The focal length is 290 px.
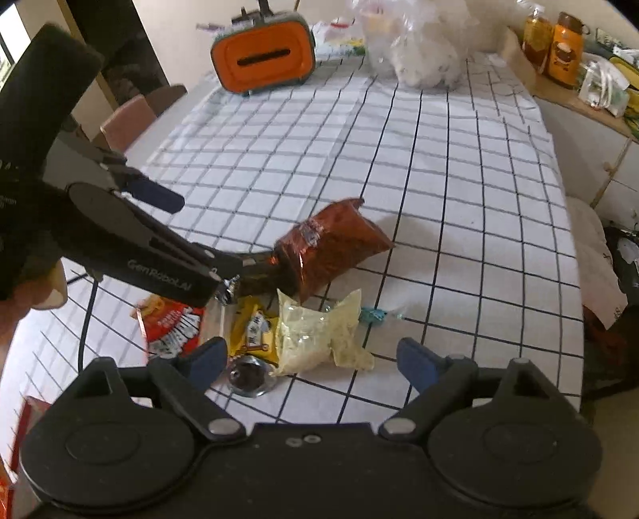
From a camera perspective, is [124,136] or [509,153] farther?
[124,136]

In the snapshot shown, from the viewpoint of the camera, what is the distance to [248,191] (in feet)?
1.183

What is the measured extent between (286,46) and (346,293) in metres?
0.463

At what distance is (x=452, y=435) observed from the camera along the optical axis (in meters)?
0.050

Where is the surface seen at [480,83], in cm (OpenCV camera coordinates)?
(33.3, -37.6, 43.8)

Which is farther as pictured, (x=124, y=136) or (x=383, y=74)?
(x=124, y=136)

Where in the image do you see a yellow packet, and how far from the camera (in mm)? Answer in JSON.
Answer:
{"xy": [253, 331], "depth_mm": 242}

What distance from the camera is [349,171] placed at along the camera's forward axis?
13.77 inches

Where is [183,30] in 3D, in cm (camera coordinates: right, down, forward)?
(-47.9, -88.2, 74.2)

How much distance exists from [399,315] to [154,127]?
63.2 centimetres

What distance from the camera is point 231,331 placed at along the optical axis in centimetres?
24.3

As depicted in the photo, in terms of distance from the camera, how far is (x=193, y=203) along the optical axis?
369mm

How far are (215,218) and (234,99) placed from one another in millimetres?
335

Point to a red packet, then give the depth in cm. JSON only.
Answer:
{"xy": [172, 323], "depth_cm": 24.6}

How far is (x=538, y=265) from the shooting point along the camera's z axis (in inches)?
9.59

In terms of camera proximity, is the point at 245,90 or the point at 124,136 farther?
the point at 124,136

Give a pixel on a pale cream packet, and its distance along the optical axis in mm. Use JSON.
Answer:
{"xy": [315, 335], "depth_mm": 207}

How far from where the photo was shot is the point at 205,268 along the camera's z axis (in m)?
0.143

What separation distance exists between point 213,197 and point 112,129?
1.697 ft

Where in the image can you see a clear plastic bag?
[415,48]

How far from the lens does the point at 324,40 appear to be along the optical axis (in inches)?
22.77
